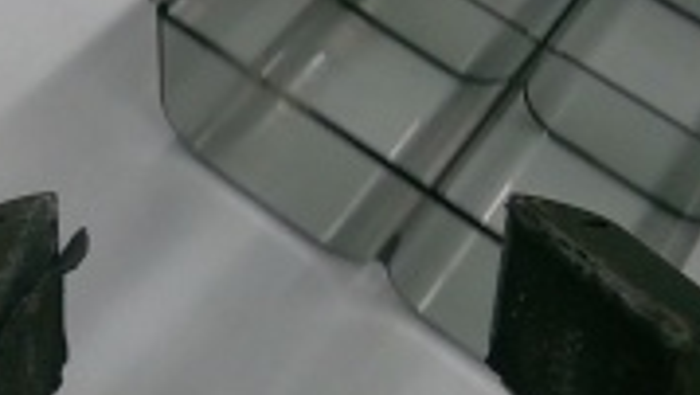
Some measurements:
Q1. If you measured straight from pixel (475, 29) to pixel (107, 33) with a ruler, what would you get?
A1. approx 9.4 cm

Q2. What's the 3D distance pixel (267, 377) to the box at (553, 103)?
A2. 10.1 cm or so.

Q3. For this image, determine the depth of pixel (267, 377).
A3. About 17.7 cm from the camera.

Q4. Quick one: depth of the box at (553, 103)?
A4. The depth is 22.1 cm.

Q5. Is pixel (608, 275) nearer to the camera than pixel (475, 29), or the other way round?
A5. Pixel (608, 275) is closest.

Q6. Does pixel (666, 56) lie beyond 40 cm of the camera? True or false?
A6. false

